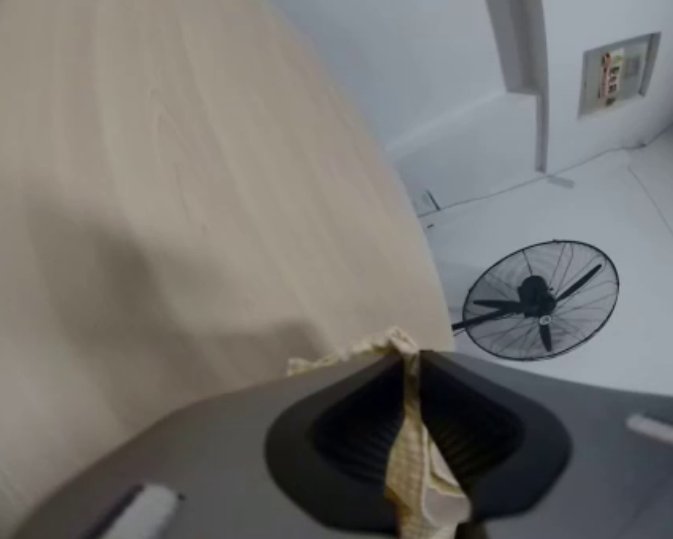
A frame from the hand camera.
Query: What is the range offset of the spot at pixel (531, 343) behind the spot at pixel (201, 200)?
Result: 0.785 metres
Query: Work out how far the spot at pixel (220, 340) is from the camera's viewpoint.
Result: 0.185 metres
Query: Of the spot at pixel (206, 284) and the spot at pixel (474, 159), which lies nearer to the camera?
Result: the spot at pixel (206, 284)
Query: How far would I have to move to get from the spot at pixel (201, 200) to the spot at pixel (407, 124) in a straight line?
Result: 1.126 metres
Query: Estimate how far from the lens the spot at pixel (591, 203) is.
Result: 0.918 metres
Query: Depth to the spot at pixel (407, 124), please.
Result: 1.009 metres
